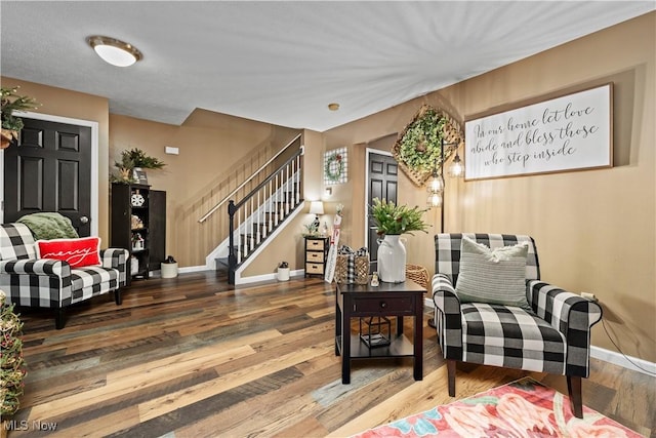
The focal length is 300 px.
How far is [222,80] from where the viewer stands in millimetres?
3318

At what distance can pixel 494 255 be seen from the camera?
216 centimetres

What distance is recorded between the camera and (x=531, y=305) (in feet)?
6.83

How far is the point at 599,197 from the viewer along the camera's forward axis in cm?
234

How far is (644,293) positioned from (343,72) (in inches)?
119

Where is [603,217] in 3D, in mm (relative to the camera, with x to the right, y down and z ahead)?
(2094, -8, 2318)

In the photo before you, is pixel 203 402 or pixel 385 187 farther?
pixel 385 187

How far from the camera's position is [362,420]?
5.26 ft

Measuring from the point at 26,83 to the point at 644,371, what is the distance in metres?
6.23

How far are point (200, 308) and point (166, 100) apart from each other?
2.67 meters

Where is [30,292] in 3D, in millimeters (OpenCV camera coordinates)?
(-2693, 667, 2756)

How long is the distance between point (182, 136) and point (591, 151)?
5406 mm

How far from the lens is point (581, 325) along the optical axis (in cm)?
164

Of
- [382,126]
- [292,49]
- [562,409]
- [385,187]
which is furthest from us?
[385,187]

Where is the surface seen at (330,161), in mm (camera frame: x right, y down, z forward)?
(43, -968, 5141)

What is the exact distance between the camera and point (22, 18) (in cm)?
227

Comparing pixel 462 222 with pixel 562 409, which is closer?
pixel 562 409

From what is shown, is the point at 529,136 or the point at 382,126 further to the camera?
the point at 382,126

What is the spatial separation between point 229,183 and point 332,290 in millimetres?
2959

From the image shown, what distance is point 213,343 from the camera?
249cm

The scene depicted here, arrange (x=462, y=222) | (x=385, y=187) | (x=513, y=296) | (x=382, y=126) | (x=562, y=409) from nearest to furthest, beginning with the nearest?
(x=562, y=409)
(x=513, y=296)
(x=462, y=222)
(x=382, y=126)
(x=385, y=187)

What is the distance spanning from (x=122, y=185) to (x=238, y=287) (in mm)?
2161

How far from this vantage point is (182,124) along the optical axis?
204 inches
